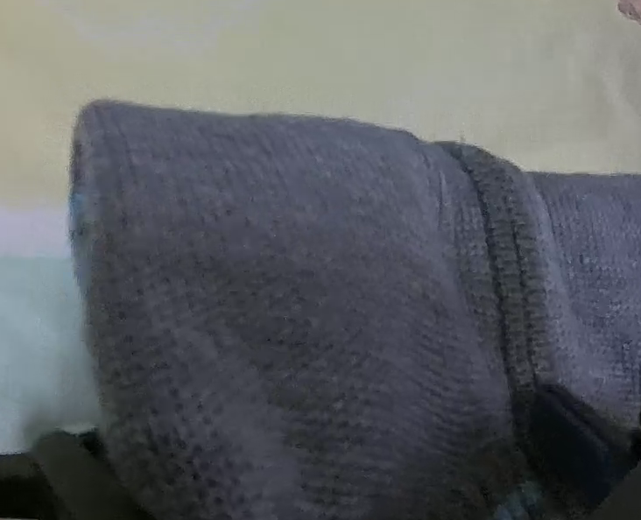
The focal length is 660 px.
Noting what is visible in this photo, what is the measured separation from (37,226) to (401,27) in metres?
0.203

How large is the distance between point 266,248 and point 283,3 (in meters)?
0.212

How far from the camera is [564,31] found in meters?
0.362

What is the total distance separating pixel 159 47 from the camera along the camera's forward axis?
0.245m

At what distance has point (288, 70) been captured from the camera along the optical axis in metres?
0.262

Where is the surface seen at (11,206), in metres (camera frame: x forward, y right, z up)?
(0.187, -0.096, 0.016)

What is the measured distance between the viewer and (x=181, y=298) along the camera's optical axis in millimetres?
99

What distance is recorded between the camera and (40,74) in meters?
0.218

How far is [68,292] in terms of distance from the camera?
0.583 feet

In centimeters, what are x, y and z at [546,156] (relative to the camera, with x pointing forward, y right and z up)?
(28.4, 10.3, 4.7)

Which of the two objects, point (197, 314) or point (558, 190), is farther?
point (558, 190)

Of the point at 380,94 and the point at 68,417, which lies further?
the point at 380,94

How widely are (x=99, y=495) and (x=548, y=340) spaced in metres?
0.118

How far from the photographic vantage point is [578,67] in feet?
1.124

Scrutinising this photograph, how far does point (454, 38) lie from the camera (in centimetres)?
31.5

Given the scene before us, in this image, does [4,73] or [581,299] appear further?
[4,73]

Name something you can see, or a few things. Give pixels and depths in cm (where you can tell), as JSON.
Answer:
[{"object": "yellow-green bed sheet", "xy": [94, 5], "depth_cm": 24.8}, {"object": "folded grey knit sweater", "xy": [357, 287]}]

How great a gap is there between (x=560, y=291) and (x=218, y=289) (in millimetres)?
103
